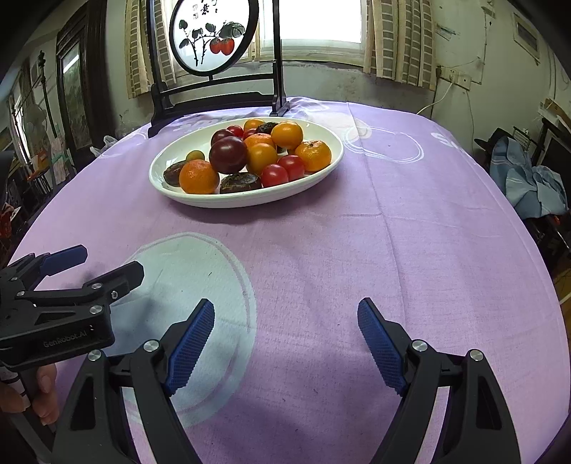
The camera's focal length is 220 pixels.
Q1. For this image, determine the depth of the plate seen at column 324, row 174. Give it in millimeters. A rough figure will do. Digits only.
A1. 203

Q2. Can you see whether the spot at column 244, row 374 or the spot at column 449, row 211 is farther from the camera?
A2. spot at column 449, row 211

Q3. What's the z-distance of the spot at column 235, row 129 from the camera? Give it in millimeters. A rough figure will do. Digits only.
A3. 314

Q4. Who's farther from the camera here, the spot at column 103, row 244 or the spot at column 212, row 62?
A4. spot at column 212, row 62

